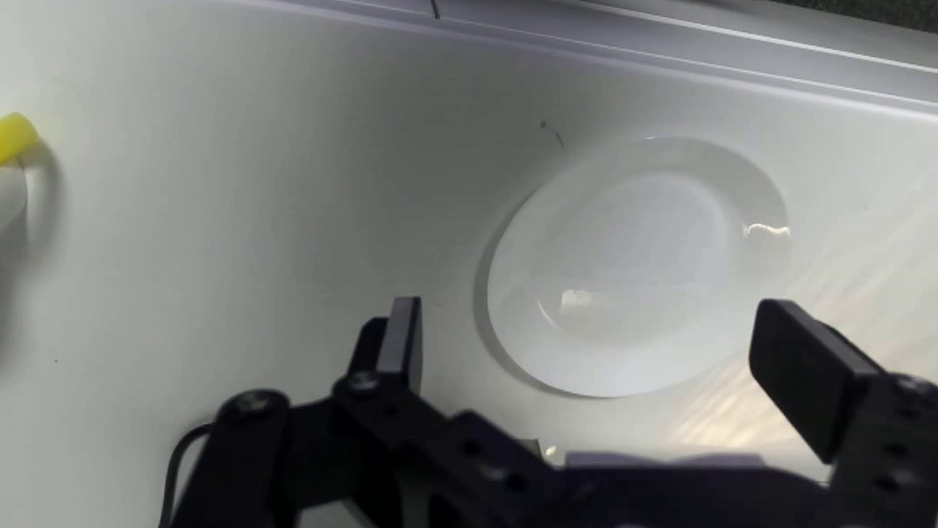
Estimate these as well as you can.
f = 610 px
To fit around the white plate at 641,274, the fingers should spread 19.6 cm.
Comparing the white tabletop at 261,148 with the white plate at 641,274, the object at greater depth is the white plate.
